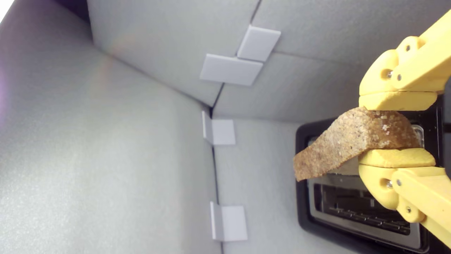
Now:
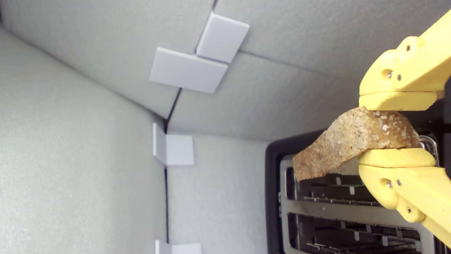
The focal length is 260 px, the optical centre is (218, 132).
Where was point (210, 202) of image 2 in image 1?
[249, 174]
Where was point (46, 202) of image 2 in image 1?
[141, 173]
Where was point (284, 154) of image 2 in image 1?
[311, 136]
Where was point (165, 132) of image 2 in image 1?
[211, 118]
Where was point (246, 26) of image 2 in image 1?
[278, 33]
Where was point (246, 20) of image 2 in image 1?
[278, 28]
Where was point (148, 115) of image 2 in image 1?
[198, 105]
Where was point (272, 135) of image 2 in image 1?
[303, 116]
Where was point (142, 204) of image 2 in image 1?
[199, 175]
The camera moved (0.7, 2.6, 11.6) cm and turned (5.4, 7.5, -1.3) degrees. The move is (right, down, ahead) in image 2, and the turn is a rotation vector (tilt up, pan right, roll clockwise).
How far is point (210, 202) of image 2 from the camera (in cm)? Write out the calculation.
Match in image 1: (249, 174)
Lens distortion: small
Without the rotation = (249, 174) rotated by (-5.4, -7.5, 1.3) degrees = (214, 200)
Disparity in x = 214 - 210 = 4 px, too small to triangulate
Estimated depth: about 54.6 cm
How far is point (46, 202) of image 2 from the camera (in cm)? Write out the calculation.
Match in image 1: (141, 173)
Lens distortion: small
Without the rotation = (141, 173) rotated by (-5.4, -7.5, 1.3) degrees = (99, 199)
Disparity in x = 99 - 46 = 53 px
Pixels from centre = 99 - 218 = -119 px
Depth = (focal length * move right - pixels from centre * move ahead) / disparity = (260 * 0.7 - (-119) * 11.6) / 53 = (182 - (-1380.4)) / 53 = 1562.4 / 53 = 29.5 cm
